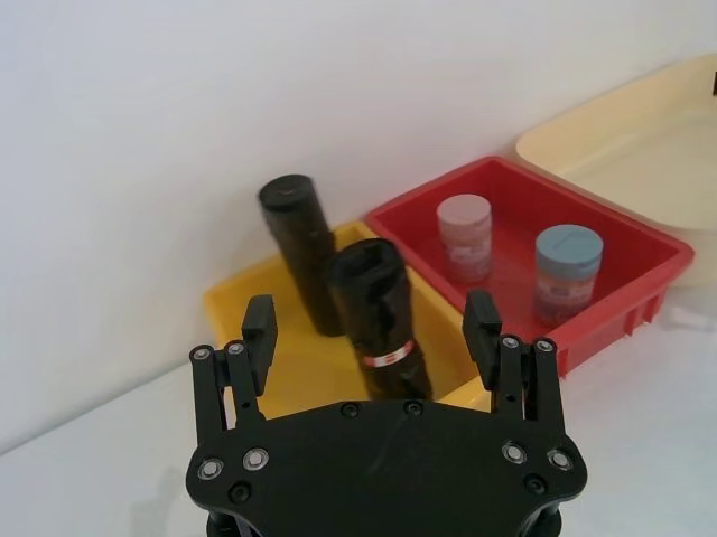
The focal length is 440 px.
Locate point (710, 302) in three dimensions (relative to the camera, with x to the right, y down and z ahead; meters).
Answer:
(0.324, 0.030, 0.400)

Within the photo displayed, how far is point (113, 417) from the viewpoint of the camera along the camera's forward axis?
419mm

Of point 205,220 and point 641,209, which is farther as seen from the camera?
point 641,209

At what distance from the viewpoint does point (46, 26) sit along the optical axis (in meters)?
0.282

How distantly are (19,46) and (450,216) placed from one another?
13.96 inches

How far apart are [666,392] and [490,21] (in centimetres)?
38.5

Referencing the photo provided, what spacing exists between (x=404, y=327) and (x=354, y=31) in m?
0.267

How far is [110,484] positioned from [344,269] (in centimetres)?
28.8

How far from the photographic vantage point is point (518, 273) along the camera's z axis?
0.470 meters

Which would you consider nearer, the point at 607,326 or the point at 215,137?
the point at 607,326

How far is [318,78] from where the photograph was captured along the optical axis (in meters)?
0.387

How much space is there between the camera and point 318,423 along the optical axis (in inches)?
4.52

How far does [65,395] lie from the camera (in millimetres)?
399

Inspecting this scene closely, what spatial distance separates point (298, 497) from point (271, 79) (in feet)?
1.136

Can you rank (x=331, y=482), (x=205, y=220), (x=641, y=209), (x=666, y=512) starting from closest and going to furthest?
(x=331, y=482) → (x=666, y=512) → (x=205, y=220) → (x=641, y=209)

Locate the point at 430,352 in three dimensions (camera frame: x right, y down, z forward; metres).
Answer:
(0.065, 0.074, 0.390)

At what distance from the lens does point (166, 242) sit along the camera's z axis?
1.246 ft

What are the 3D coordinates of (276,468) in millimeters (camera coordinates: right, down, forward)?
(-20, 48, 106)

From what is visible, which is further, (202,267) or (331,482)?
(202,267)

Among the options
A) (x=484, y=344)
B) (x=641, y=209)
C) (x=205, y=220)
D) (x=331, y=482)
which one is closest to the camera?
(x=331, y=482)

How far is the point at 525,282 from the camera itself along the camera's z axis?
1.509 feet

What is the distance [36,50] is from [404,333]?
0.992 ft

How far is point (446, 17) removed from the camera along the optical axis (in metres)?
0.425
